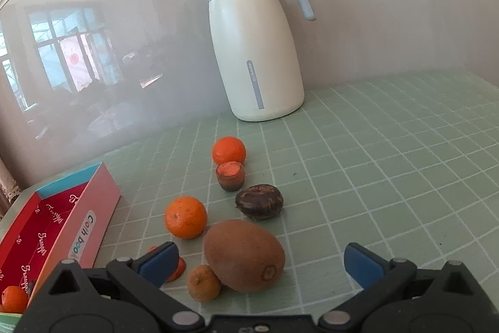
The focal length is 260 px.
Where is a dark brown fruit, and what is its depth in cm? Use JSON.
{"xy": [260, 202], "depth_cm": 20.7}
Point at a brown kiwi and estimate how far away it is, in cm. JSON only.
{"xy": [244, 255], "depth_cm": 14.9}
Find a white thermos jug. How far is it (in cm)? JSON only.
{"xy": [254, 44], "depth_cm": 32.3}
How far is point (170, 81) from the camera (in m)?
0.46
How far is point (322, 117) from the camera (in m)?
0.36
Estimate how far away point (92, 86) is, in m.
0.44
